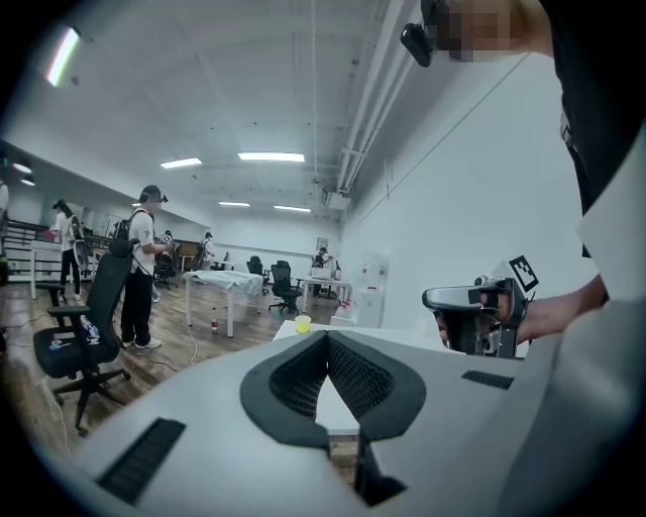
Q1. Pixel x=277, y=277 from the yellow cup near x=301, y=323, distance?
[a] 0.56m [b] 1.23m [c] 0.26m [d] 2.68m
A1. d

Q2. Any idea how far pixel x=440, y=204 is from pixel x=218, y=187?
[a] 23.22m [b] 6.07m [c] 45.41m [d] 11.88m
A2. b

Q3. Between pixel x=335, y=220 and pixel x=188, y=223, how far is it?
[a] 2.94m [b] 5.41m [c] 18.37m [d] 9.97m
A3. b

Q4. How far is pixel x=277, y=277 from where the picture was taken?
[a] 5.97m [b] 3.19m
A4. b

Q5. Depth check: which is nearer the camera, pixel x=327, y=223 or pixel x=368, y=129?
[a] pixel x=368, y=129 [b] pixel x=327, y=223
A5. a

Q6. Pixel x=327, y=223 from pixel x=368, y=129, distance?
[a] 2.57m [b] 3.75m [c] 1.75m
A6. b

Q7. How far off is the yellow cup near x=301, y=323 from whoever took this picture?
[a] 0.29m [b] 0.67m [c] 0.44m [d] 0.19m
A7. b

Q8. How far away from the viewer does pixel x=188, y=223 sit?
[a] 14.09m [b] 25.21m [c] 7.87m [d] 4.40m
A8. d

